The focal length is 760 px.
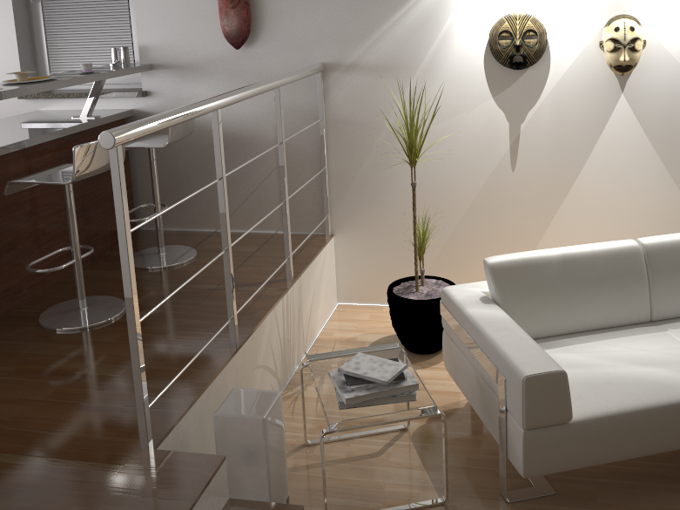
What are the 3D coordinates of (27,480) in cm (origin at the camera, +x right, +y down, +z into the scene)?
(-95, 68, 249)

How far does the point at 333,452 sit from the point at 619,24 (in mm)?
2546

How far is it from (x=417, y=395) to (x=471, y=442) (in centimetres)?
56

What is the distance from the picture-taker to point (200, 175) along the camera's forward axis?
15.8ft

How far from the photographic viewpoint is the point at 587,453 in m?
2.78

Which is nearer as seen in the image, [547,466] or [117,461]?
[117,461]

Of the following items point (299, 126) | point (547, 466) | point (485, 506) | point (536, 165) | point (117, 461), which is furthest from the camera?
point (299, 126)

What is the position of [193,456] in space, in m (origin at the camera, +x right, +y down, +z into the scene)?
(-0.46, 0.63, 2.56)

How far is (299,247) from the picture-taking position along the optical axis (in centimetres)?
451

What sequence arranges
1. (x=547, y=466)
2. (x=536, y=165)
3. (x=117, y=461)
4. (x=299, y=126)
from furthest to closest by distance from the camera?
(x=299, y=126), (x=536, y=165), (x=547, y=466), (x=117, y=461)

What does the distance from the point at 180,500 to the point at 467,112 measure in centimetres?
271

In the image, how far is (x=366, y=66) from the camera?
432 centimetres

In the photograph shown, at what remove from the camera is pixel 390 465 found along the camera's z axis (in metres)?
3.23

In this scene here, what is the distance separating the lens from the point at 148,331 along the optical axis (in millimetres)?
3495

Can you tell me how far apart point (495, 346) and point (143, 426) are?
1262 mm

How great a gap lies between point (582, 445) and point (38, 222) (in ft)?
9.25

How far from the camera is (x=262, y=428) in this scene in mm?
2706

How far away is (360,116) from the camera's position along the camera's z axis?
4425mm

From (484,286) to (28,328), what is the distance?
2.07 metres

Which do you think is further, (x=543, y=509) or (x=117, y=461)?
(x=543, y=509)

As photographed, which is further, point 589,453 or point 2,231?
point 2,231

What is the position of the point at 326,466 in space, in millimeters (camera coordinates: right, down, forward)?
(-49, 846, 3250)

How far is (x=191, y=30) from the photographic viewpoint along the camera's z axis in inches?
177
